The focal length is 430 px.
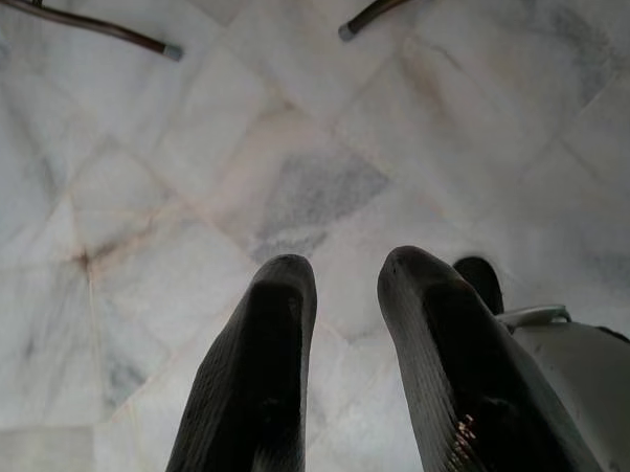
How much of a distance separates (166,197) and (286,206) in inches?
9.47

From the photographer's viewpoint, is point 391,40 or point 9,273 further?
point 9,273

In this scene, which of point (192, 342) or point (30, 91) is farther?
point (30, 91)

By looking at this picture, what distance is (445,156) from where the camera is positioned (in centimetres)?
67.4

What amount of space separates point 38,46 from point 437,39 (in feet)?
2.73

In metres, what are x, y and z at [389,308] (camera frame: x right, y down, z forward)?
(0.017, 0.016, 0.094)

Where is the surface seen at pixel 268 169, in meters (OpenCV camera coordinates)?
(-0.082, -0.117, 0.747)

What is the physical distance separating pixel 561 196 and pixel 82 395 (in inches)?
36.56

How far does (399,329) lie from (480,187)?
62.8 cm

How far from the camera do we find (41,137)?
2.948ft

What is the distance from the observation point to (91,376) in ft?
2.71

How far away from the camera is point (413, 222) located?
2.228ft

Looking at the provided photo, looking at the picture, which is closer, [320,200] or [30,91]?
[320,200]

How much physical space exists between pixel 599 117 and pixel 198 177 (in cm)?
66.1

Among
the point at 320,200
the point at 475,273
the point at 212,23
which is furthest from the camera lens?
the point at 212,23

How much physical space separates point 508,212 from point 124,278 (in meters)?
0.69

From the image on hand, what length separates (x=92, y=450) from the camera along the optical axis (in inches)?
32.28

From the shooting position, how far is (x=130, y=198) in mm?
827

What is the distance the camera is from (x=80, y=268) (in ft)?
2.78

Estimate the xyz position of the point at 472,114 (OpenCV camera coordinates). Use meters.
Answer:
(0.248, -0.191, 0.668)

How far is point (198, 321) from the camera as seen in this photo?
2.519 ft

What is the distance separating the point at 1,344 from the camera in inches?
35.06

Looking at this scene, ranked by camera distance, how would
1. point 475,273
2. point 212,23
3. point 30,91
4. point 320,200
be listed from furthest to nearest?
point 30,91, point 212,23, point 320,200, point 475,273
